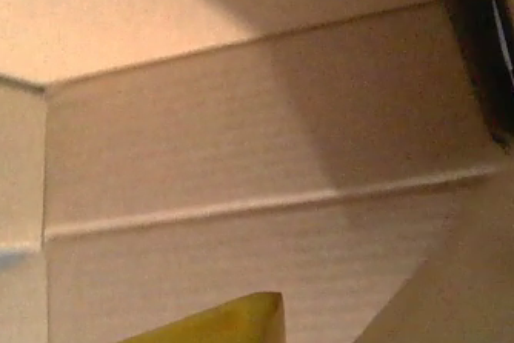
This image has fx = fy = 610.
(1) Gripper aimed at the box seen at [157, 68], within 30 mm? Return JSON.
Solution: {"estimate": false}
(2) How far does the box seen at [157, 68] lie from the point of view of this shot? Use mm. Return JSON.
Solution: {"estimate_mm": 190}
